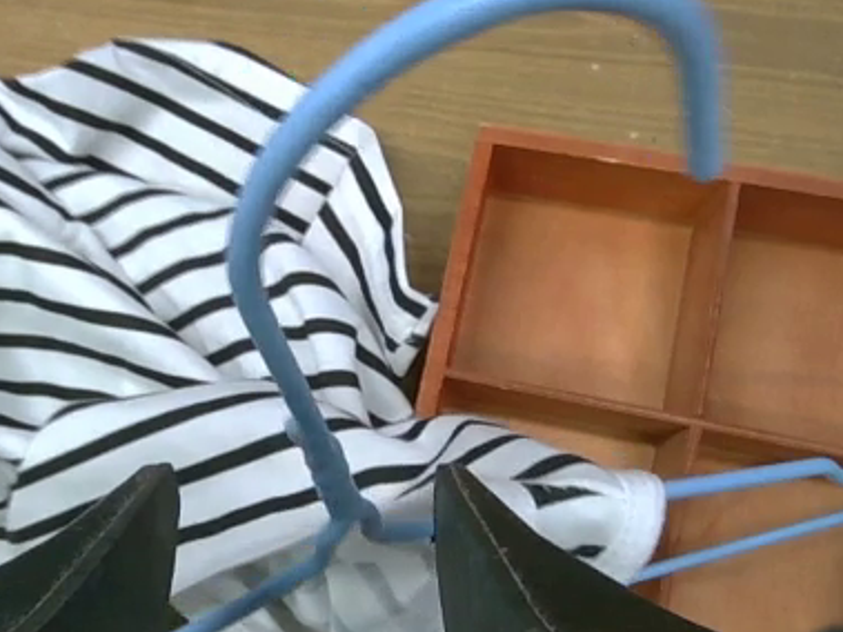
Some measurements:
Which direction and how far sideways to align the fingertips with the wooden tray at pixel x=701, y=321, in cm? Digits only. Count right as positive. +13.2
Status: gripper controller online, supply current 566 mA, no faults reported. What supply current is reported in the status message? The reported supply current is 566 mA.
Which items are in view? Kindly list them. Blue hanger, striped garment, compartmented box, wooden surface, gripper fingers
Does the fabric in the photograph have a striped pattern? Yes, the fabric has a striped pattern.
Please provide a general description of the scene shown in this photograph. A blue clothes hanger is seen close to the camera, between two dark gripper fingers, with part of it inside a white garment with black stripes. The crumpled garment lies on a wooden surface beside an orange-brown box divided into compartments.
